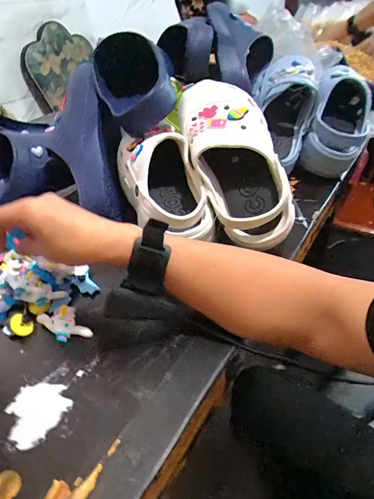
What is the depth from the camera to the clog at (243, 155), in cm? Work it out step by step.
Edges: (204, 80), (270, 249)
True span parallel to the image plane ≈ 23.9 cm
Span in pixels = √((270 − 204)² + (249 − 80)²) = 181 px
Focal length ≈ 340 px
Distance from the camera = focal length × true span / span in pixels = 340 × 23.9 / 181 = 44.9 cm
